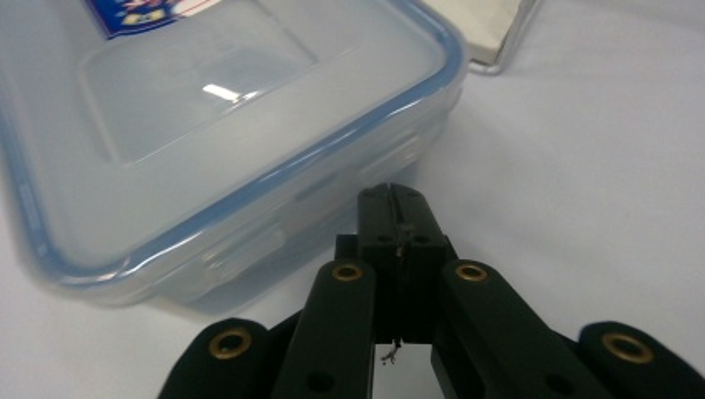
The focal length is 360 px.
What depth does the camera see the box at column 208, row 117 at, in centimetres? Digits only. 18.3
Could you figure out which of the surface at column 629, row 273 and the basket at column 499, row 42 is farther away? basket at column 499, row 42
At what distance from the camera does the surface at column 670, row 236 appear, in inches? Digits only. 5.6
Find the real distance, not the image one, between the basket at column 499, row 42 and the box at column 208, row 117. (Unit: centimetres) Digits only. 15.1
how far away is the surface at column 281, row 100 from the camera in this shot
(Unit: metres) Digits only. 0.184
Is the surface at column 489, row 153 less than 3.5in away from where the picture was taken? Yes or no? no
